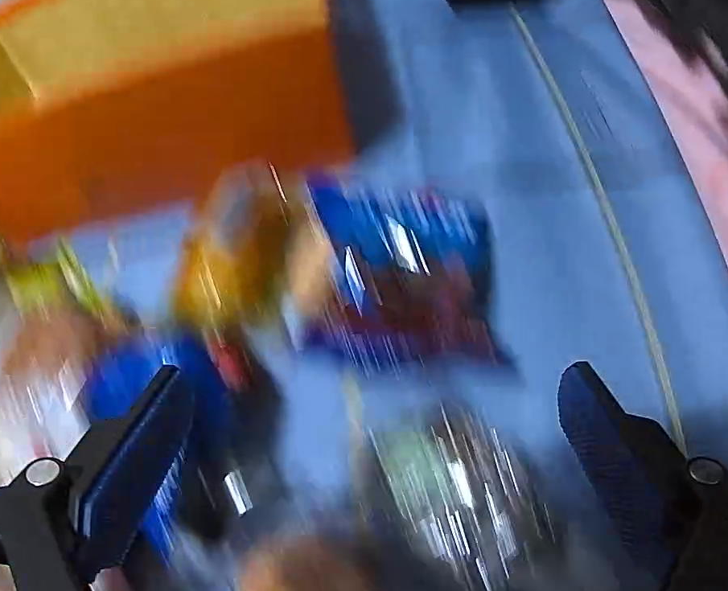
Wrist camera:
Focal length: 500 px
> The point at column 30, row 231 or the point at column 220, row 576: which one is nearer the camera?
The point at column 220, row 576
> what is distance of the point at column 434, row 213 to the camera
10in
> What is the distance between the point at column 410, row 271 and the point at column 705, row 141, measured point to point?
9in
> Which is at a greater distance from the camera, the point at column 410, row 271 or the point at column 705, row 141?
The point at column 705, row 141
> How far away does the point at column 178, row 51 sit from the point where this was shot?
8in
